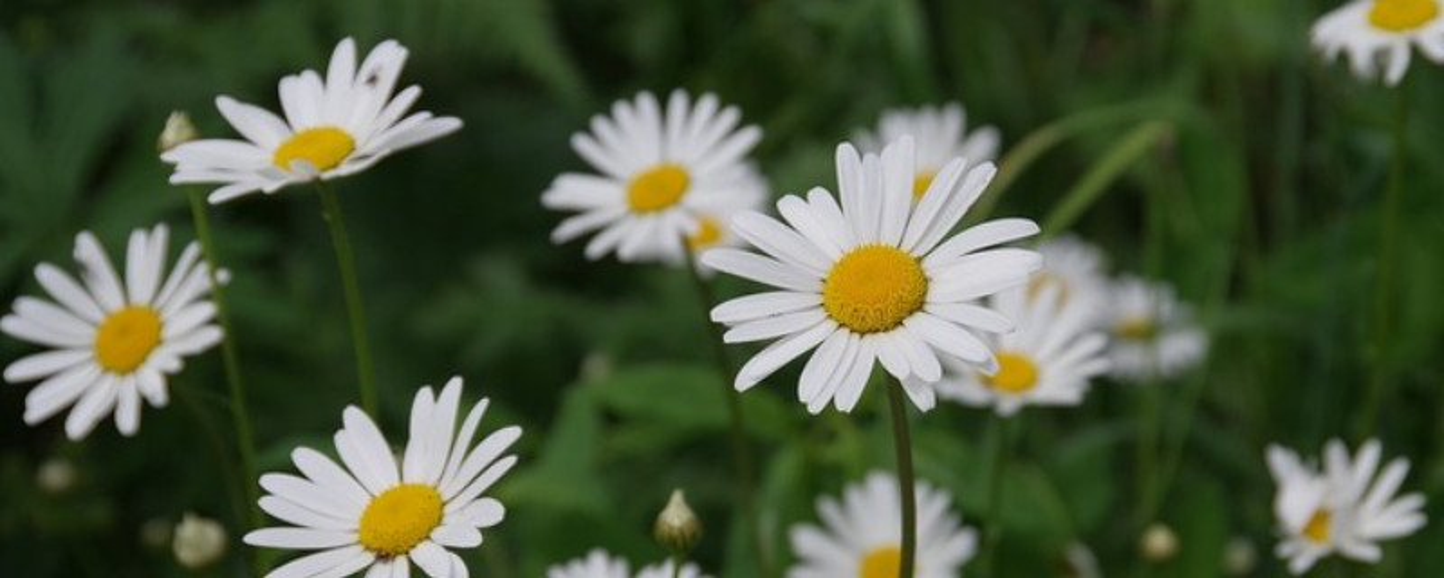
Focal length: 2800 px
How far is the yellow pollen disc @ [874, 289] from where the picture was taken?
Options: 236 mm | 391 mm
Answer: 391 mm
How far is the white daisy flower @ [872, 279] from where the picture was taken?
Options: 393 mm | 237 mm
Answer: 393 mm
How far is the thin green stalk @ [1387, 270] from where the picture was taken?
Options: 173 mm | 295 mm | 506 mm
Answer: 506 mm
